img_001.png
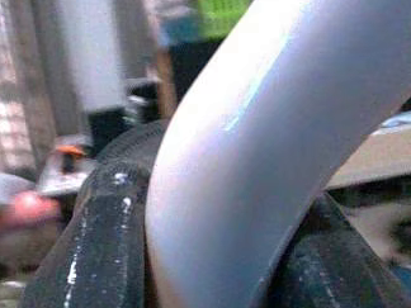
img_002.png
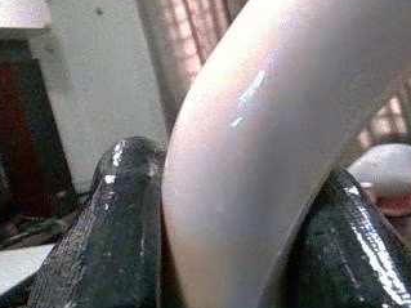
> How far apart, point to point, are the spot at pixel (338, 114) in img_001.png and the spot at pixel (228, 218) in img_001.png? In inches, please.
0.7 inches.
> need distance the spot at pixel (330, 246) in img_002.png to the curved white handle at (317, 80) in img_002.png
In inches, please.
0.8 inches.
